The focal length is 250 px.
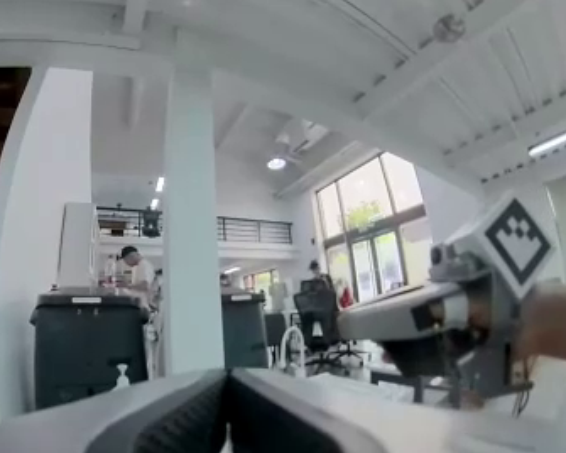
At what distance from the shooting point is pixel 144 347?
1080 mm

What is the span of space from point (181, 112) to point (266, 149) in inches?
242.15

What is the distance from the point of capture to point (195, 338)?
897 mm

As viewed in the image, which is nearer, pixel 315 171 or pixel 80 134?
pixel 80 134

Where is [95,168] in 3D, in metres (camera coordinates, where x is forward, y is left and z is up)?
(4.789, 4.241, 1.444)

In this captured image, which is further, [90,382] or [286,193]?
[286,193]

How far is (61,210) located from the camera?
168.3 cm

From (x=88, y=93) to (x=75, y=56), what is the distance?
65.15 inches

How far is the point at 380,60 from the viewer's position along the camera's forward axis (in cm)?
184.4

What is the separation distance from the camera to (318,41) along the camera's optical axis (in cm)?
164.5

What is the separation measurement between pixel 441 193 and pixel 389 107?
407.7 centimetres

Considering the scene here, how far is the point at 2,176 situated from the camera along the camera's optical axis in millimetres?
746

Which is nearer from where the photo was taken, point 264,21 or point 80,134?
point 264,21

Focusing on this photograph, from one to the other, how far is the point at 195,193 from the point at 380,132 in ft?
6.696

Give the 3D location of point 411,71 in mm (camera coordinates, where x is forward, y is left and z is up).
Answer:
(1816, -1039, 1187)

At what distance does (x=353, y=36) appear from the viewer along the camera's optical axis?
161.8 centimetres

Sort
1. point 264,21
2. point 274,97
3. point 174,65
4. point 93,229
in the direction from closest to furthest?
point 174,65 → point 264,21 → point 274,97 → point 93,229

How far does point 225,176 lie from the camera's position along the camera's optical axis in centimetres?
675.7

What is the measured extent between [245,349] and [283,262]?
5896mm

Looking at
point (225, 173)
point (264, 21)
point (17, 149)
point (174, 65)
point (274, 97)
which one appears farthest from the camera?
point (225, 173)

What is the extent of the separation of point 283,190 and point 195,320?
6733mm

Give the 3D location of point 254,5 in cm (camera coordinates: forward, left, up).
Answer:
(130.5, 10.4, 135.7)

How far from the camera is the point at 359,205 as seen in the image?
7.234m
